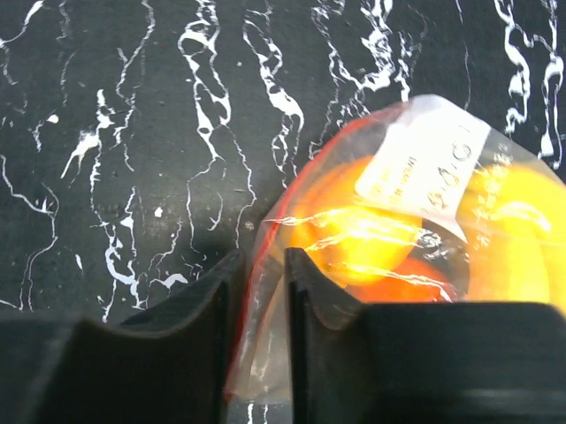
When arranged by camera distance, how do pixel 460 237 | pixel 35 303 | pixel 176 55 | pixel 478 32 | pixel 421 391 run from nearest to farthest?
pixel 421 391
pixel 460 237
pixel 35 303
pixel 176 55
pixel 478 32

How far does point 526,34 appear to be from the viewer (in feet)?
1.033

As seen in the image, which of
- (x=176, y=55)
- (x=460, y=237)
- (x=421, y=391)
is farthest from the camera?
(x=176, y=55)

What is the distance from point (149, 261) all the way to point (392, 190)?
0.539ft

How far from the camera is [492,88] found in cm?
30.4

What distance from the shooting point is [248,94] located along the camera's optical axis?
0.838 feet

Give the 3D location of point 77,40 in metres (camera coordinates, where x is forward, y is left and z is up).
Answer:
(0.231, 0.139, 0.118)

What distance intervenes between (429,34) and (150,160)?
0.250 metres

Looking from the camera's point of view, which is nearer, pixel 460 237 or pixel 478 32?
pixel 460 237

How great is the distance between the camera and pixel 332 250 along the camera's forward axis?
0.159 meters

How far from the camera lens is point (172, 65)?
0.244 m

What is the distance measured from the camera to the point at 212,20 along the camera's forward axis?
25.2cm

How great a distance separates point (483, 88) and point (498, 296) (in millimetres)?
214

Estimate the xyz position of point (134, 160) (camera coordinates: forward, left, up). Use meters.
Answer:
(0.236, 0.101, 0.037)

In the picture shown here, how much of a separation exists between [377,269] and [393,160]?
0.056 m

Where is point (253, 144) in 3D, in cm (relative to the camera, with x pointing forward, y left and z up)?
(25.5, 2.2, 5.2)

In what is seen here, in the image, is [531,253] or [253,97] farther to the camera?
[253,97]

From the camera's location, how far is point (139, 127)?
9.36 inches

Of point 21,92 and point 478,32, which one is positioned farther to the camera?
point 478,32

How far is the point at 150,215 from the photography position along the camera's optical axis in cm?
23.7

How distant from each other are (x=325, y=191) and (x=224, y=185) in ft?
0.340

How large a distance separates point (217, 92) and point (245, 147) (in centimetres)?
4.5

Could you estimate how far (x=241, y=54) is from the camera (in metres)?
0.256
